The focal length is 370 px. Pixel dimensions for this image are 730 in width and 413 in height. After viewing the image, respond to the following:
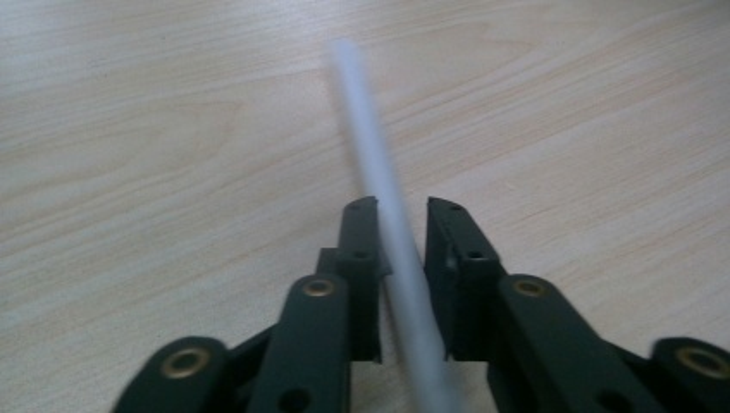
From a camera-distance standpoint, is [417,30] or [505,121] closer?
[505,121]

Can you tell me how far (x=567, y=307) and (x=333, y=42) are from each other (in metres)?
0.149

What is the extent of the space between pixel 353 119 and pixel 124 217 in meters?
0.086

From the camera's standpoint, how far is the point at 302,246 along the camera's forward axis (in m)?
0.118

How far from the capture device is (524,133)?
0.148m

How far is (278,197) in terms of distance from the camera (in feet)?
0.417

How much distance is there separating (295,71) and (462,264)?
120mm

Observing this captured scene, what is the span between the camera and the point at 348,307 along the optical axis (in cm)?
6.6

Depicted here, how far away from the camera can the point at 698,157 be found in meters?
0.146

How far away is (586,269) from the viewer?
0.392 feet

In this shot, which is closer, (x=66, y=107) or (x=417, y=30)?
(x=66, y=107)

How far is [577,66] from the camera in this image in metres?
0.170

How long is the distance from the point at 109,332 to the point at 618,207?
16.8 centimetres

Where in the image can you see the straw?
[388, 224]

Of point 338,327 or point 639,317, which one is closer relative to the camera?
point 338,327

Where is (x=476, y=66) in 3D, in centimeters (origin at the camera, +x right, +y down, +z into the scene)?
(5.0, -6.3, 16.6)

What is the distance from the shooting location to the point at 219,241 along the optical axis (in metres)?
0.118

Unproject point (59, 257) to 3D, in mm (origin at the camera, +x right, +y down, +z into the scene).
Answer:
(-93, 16, 113)
